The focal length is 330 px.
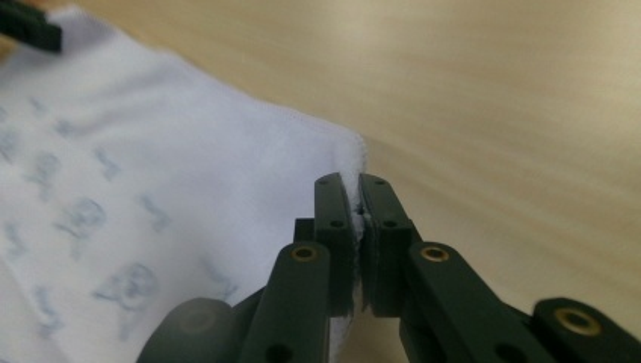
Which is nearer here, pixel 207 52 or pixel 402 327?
pixel 402 327

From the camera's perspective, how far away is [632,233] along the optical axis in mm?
115

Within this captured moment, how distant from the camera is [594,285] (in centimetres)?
10.9

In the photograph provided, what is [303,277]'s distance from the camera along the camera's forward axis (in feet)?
0.203

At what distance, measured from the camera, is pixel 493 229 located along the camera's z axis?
0.125 metres

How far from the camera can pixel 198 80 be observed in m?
0.192

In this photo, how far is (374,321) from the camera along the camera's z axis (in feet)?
0.362

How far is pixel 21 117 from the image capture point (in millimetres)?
218

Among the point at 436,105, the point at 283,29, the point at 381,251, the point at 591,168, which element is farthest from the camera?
the point at 283,29

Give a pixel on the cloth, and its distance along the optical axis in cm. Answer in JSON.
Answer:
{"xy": [188, 174], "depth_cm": 16.3}

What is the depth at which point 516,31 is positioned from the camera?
17.7 cm

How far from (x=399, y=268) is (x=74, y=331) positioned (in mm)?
133

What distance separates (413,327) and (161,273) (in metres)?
0.107

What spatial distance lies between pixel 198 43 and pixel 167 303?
17.7cm

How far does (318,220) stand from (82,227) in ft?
0.485

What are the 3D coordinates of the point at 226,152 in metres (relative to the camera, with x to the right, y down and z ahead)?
(-0.047, -0.014, 0.163)

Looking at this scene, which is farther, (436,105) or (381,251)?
(436,105)

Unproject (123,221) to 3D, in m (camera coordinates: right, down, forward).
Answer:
(-0.097, 0.020, 0.161)
